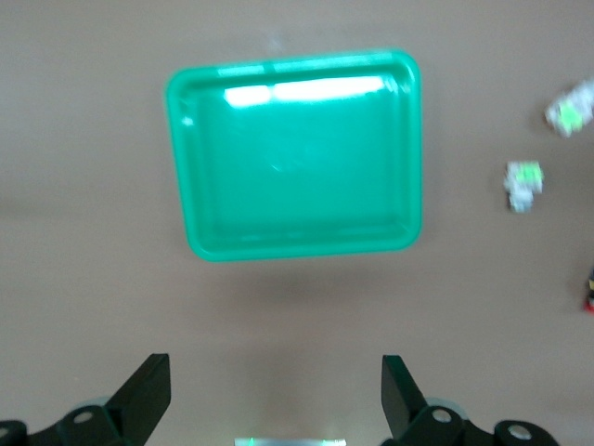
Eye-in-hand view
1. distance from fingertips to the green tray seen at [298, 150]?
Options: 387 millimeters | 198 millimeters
387 millimeters
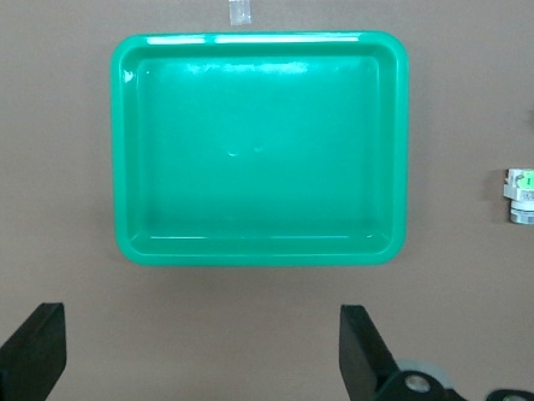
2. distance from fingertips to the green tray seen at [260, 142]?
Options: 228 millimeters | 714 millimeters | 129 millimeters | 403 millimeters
403 millimeters
